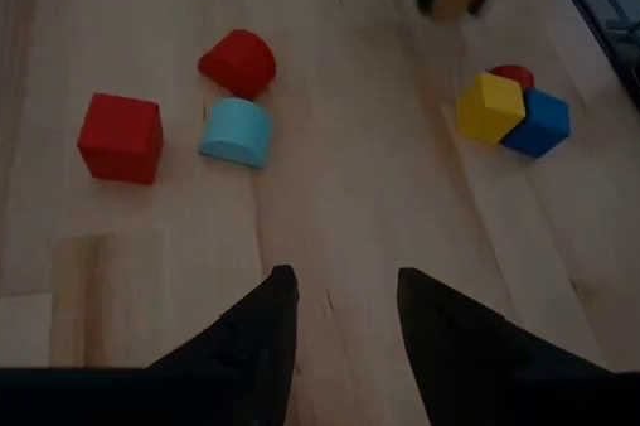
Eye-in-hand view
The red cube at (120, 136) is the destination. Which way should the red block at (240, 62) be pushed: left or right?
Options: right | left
left
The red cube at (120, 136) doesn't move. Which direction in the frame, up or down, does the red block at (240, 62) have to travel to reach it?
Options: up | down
down
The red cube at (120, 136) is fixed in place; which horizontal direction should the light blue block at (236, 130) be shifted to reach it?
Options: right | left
left
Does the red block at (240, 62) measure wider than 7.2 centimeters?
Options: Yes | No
No
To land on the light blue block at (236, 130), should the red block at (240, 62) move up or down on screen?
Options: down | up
down
